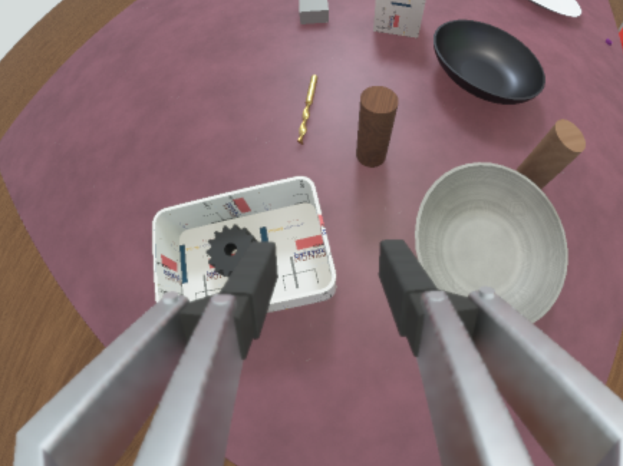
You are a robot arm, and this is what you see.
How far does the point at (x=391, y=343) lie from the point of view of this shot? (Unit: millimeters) 253 millimeters
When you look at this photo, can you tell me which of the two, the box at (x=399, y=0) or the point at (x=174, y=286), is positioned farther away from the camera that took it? the box at (x=399, y=0)
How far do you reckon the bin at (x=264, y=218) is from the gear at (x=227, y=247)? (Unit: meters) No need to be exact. 0.05 meters
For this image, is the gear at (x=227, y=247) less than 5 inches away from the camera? no
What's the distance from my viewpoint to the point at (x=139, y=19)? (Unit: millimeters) 463 millimeters
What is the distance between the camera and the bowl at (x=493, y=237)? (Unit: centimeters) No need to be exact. 27 centimeters
